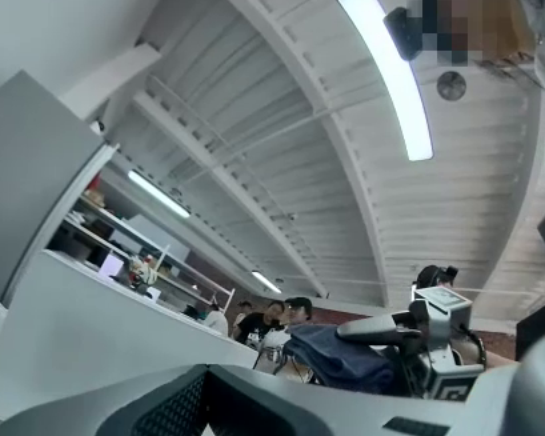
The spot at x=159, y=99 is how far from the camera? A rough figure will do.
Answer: 2.0 m
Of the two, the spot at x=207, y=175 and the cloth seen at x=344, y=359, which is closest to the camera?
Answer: the cloth seen at x=344, y=359
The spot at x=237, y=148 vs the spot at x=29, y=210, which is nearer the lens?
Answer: the spot at x=29, y=210
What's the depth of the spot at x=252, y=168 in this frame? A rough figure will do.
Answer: 2.7 m
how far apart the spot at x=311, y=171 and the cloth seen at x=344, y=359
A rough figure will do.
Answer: 2.4 m
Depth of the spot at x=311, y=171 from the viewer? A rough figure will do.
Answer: 2.5 m
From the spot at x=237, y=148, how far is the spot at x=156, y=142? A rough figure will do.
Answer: 1.2 m
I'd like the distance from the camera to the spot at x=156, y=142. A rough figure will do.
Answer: 2.6 m
